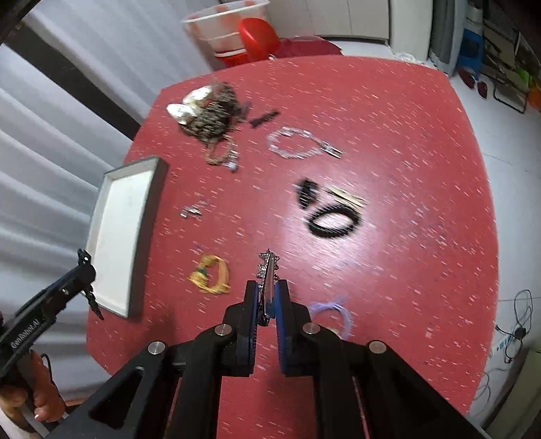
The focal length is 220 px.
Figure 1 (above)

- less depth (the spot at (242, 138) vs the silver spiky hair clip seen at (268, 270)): silver spiky hair clip seen at (268, 270)
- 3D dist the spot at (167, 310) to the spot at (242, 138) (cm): 30.6
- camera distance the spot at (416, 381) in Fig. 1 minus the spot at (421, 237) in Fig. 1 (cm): -18.7
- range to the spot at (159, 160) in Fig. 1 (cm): 35.6
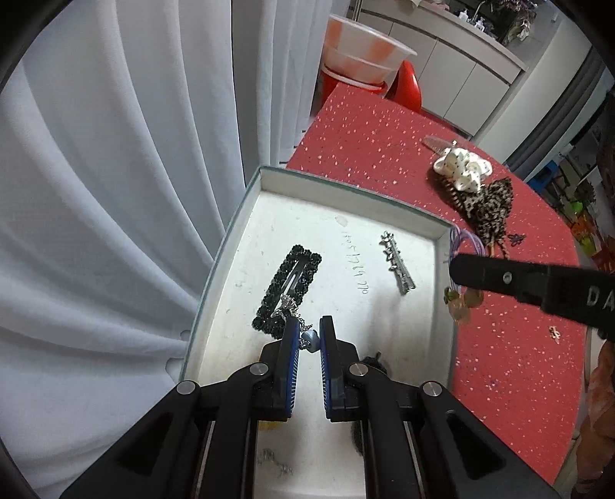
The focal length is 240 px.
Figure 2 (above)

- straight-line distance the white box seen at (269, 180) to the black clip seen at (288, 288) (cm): 10.9
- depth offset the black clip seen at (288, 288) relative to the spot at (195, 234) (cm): -18.0
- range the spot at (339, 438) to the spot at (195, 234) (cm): 37.0
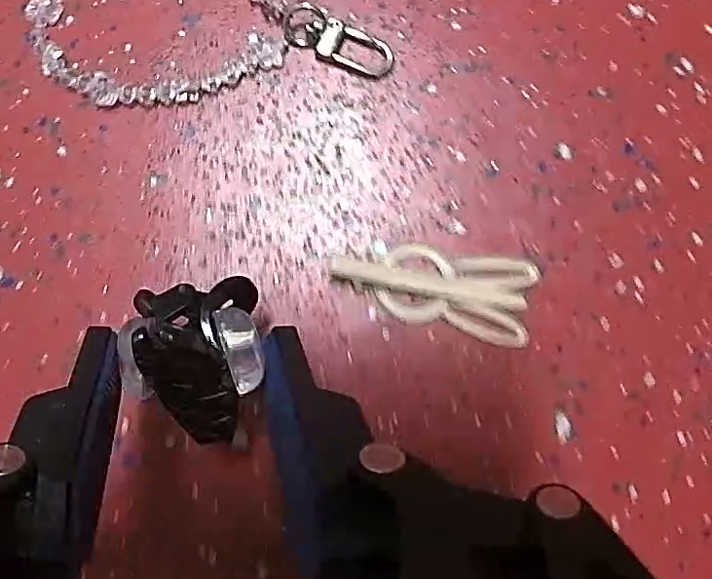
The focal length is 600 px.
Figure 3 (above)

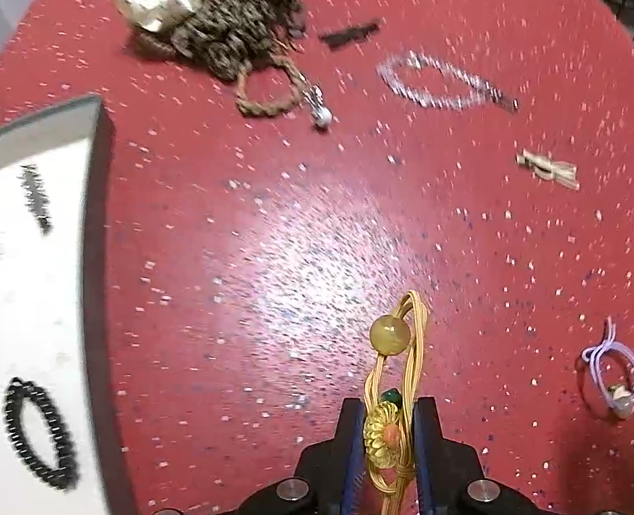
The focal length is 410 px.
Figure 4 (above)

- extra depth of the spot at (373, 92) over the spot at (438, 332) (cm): 6.6
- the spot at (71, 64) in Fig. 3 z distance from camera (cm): 15.9
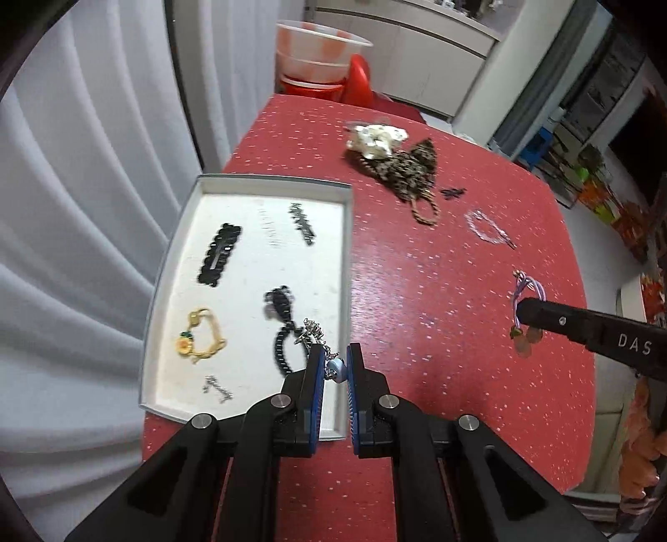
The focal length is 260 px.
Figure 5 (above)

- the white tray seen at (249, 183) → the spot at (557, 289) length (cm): 57.2
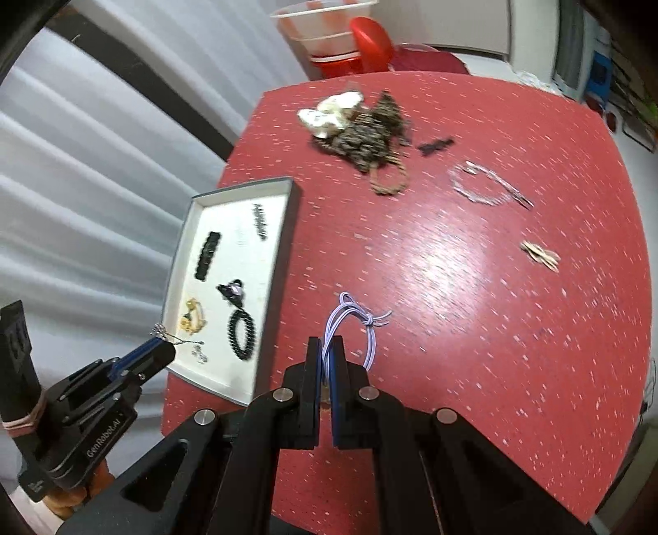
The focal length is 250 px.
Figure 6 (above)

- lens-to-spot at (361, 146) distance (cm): 29.4
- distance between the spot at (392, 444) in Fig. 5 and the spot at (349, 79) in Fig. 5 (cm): 95.4
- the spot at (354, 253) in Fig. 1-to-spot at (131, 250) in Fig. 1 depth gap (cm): 9.8
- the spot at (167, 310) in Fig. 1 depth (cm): 29.0
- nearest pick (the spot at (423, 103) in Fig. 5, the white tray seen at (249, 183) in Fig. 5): white tray seen at (249, 183) in Fig. 5
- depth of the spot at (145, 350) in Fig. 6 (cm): 15.8
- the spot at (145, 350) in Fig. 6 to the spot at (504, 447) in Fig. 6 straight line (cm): 35.9
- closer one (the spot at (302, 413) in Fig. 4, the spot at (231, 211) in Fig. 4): spot at (302, 413) in Fig. 4
